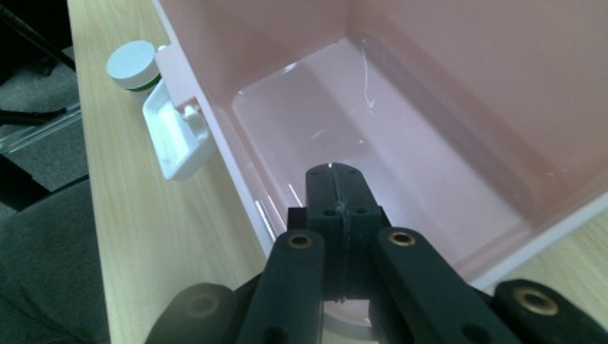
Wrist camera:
Estimate the distance that separates the spot at column 49, row 222 and the spot at column 465, row 257. Report lengths in millimeters. 387
What's the depth to the spot at column 402, row 75 in millimeters? 252
Find the depth of the spot at column 535, row 103. Report lengths in millimeters. 186
Which is closer to where the photo was taken from, the spot at column 465, row 257 or the spot at column 19, row 91? spot at column 465, row 257
checking depth order, the spot at column 124, row 109 or the spot at column 370, row 270 nearer the camera? spot at column 370, row 270
